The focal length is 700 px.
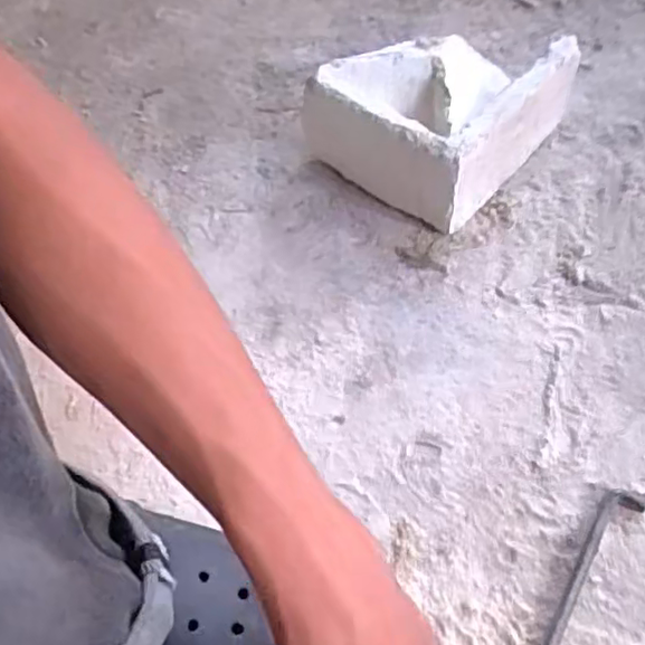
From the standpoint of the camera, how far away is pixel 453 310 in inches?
23.66

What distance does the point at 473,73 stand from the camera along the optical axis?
2.165 feet

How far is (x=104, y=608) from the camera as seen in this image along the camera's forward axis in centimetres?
30.4

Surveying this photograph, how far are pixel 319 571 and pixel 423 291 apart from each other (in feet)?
1.256

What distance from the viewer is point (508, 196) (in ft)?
2.218

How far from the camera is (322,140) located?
0.672 m

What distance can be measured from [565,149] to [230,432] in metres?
0.566

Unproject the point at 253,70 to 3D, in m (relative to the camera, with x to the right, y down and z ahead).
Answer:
(-0.078, -0.284, 0.783)

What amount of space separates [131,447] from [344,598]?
0.323 metres

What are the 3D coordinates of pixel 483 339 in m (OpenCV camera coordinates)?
(0.136, 0.014, 0.587)

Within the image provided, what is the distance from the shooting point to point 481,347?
58.4 cm

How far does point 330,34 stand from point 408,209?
0.919ft

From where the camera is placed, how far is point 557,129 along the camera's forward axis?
712 millimetres

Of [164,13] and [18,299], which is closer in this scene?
[18,299]

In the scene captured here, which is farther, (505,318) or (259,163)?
(259,163)

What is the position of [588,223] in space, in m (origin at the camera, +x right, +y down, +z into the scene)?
(0.253, -0.095, 0.657)

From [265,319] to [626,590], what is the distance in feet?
1.134

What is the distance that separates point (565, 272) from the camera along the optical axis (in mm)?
624

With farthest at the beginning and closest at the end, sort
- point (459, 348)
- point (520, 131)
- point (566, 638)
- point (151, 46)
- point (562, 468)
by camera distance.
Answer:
1. point (151, 46)
2. point (520, 131)
3. point (459, 348)
4. point (562, 468)
5. point (566, 638)

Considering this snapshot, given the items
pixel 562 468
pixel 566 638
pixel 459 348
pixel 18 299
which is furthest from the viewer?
pixel 459 348

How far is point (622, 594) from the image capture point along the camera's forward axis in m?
0.485

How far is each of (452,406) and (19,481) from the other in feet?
1.243

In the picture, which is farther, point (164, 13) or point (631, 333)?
point (164, 13)
